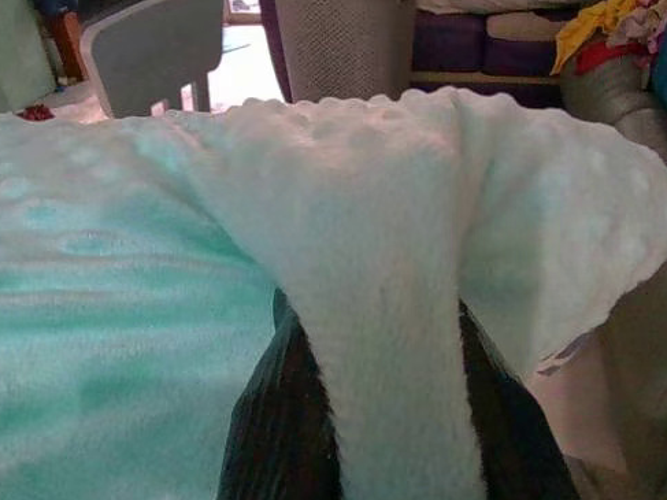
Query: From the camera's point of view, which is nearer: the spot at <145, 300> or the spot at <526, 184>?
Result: The spot at <145, 300>
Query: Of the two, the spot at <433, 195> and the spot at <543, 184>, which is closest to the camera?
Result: The spot at <433, 195>
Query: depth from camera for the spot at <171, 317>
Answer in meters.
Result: 0.106 metres
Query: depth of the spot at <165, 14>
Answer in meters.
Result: 1.008 metres
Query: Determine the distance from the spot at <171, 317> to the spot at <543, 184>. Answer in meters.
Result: 0.092 metres
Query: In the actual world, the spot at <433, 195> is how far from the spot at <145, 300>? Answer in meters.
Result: 0.059 metres
